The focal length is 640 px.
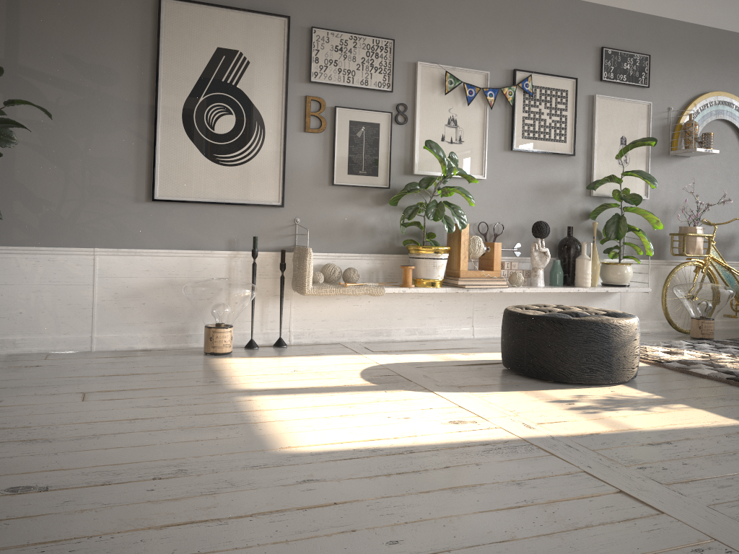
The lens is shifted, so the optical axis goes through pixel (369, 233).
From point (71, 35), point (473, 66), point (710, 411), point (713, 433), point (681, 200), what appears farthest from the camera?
point (681, 200)

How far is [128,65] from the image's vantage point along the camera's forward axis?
3793 mm

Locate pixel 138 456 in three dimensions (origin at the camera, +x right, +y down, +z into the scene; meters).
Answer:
(-0.73, 0.71, 2.02)

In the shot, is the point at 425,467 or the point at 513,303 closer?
the point at 425,467

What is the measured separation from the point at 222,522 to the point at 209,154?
2732 mm

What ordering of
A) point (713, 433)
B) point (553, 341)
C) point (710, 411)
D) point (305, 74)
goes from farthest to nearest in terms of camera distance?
1. point (305, 74)
2. point (553, 341)
3. point (710, 411)
4. point (713, 433)

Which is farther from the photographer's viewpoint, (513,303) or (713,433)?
(513,303)

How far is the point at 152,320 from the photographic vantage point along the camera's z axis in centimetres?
385

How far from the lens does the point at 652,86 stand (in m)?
5.29

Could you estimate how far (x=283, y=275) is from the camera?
4153 mm

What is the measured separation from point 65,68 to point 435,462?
3045mm

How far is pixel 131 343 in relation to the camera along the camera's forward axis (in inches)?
150

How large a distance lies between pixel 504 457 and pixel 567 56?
372 centimetres

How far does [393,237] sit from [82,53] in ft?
7.37

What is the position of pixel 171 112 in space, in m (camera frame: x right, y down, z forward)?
(-1.20, -0.73, 3.86)

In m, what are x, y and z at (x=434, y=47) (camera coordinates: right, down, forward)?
(0.46, -1.32, 4.54)

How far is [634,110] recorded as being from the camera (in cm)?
519

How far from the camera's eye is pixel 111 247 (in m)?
3.77

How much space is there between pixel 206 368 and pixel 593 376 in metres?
1.98

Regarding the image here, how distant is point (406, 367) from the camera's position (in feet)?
11.5

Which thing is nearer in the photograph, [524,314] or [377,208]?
[524,314]

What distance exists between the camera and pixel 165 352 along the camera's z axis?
147 inches

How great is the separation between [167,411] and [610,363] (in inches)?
83.3
